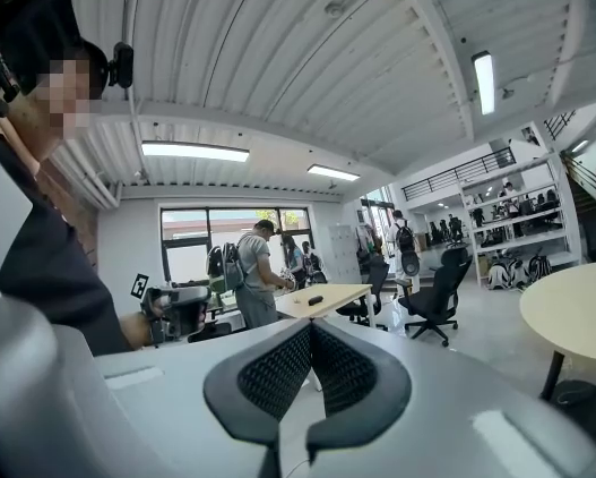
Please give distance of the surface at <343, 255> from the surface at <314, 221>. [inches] ~46.5 in
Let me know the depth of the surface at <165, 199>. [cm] ~274.0 cm
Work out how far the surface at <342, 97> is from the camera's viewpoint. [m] ~1.562 m
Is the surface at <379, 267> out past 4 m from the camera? No
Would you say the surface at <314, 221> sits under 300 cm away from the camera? No
